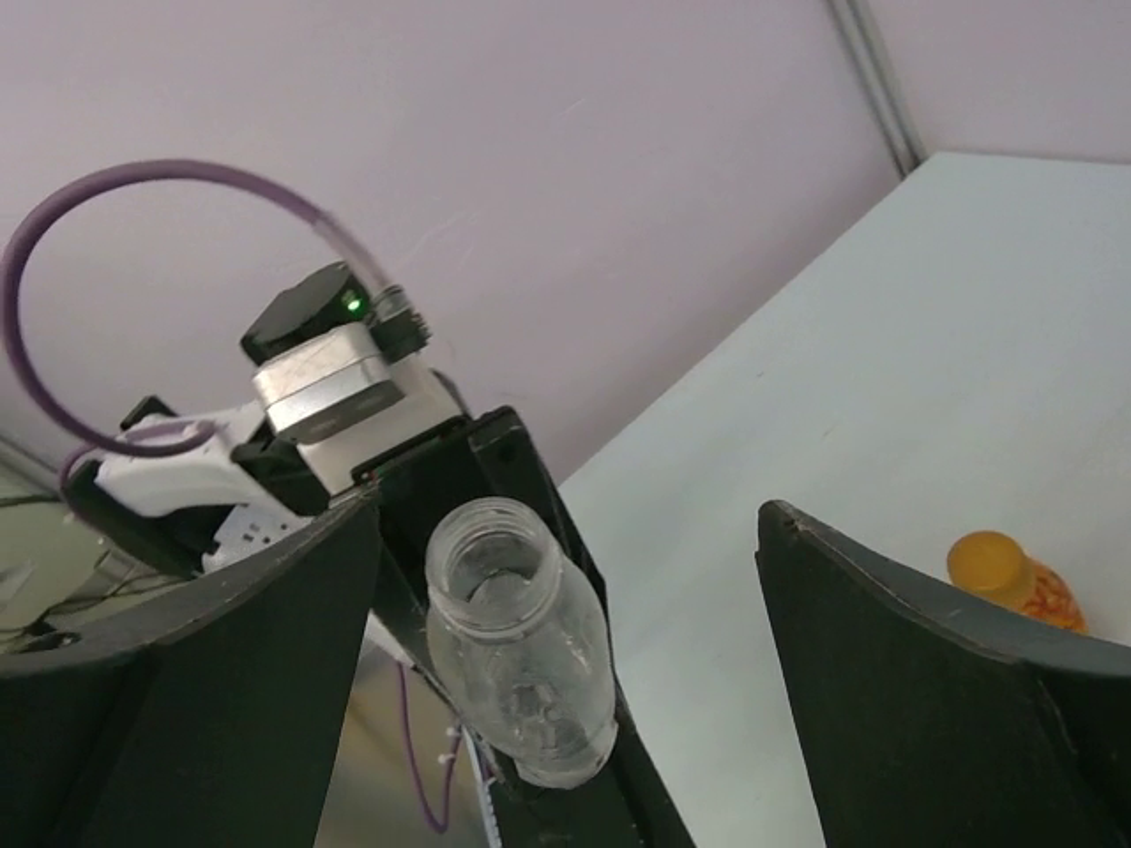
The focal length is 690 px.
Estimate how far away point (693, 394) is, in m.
0.849
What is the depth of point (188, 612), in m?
0.084
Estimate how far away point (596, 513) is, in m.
0.811
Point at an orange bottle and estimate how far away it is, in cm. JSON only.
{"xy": [986, 564], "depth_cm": 37.5}
